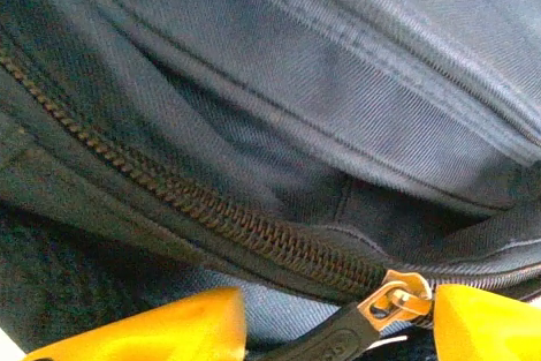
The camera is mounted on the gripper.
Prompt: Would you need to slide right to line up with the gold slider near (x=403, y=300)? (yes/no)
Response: yes

